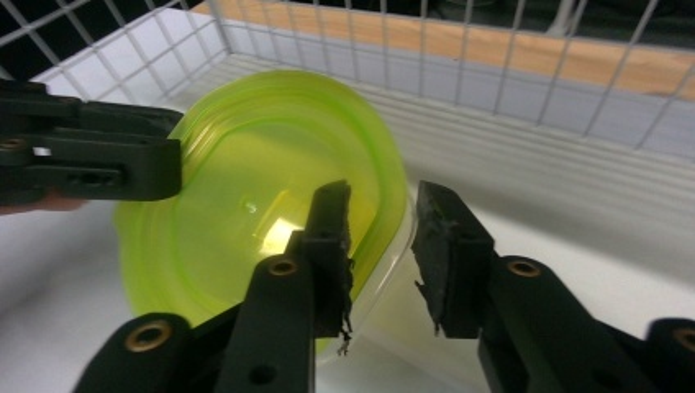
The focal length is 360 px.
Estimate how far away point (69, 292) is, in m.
0.201
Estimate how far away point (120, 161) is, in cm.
10.1
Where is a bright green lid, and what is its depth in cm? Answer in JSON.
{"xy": [281, 135], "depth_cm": 14.1}
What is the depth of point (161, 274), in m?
0.132
